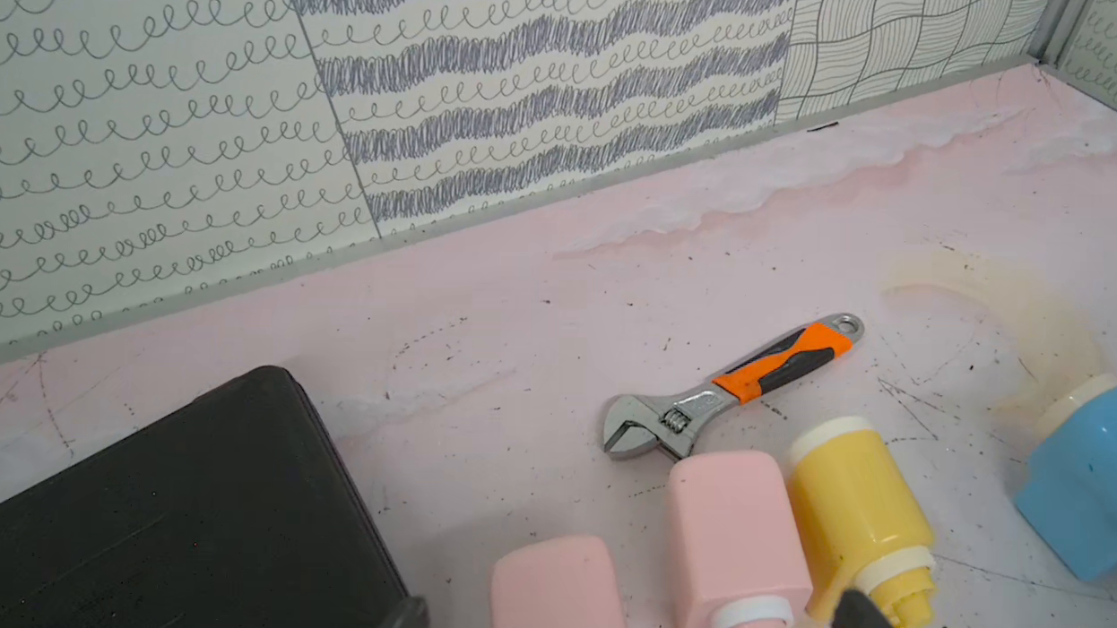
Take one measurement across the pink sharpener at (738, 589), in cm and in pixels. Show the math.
Physical span ≈ 5.7 cm
Opposite edges: (675, 594), (811, 585)
Span in the image = √((811 − 675)² + (594 − 585)²) = 136 px
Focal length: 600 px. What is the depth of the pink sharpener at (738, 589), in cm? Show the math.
Distance from the camera = focal length × physical span ÷ span in the image = 600 × 5.7 ÷ 136 = 25.1 cm
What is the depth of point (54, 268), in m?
0.44
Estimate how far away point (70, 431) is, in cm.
38.7
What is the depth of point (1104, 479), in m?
0.29
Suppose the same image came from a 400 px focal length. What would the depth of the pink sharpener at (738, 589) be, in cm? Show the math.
Distance from the camera = focal length × physical span ÷ span in the image = 400 × 5.7 ÷ 136 = 16.8 cm
